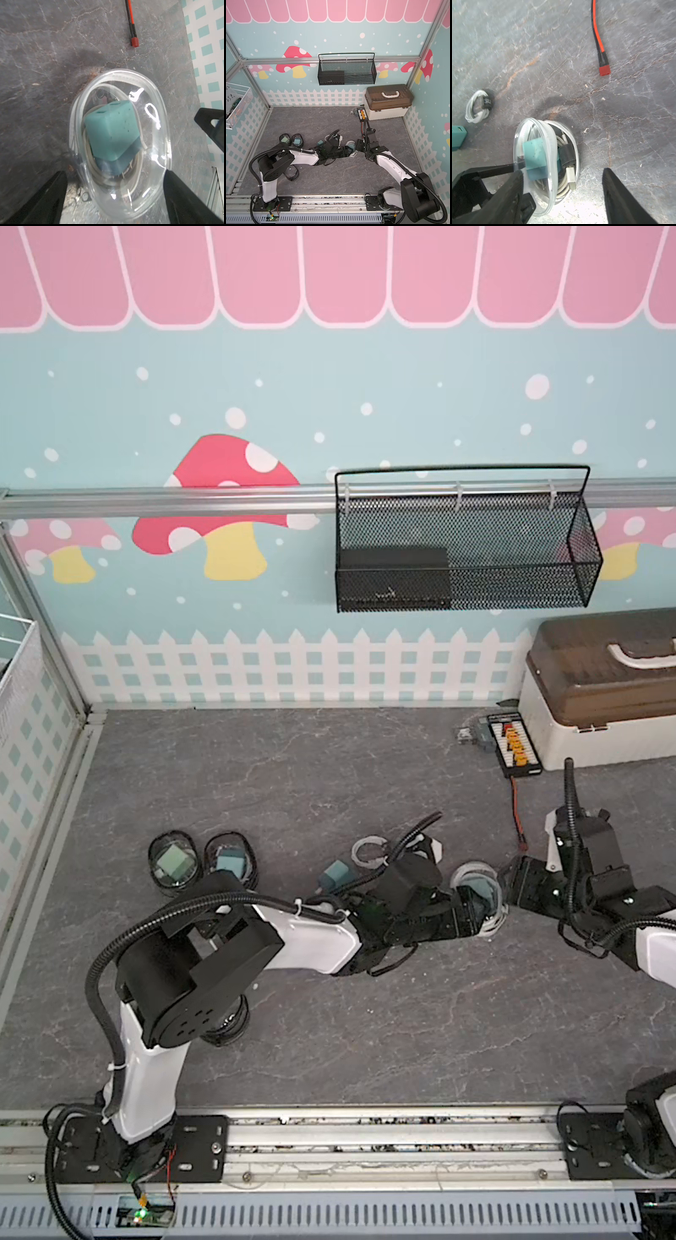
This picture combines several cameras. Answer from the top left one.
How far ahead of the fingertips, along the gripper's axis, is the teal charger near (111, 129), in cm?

1.3 centimetres or so.

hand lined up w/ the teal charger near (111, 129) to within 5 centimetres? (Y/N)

Y

